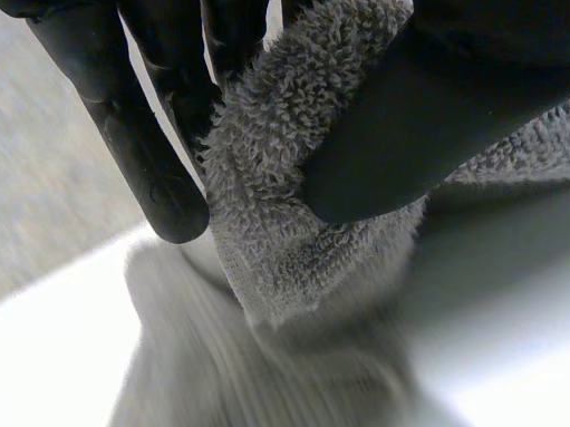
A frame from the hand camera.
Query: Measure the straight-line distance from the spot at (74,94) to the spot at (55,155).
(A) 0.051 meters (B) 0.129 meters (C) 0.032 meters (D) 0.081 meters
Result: (D) 0.081 meters
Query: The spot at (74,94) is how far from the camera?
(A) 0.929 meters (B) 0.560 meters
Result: (B) 0.560 meters
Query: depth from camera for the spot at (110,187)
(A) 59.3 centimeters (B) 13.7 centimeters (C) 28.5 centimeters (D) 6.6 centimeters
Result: (A) 59.3 centimeters
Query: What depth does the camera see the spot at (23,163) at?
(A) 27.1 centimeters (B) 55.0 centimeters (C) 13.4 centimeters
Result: (B) 55.0 centimeters
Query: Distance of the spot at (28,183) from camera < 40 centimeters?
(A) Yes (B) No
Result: (B) No
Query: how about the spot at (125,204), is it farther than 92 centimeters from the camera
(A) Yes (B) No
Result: (B) No
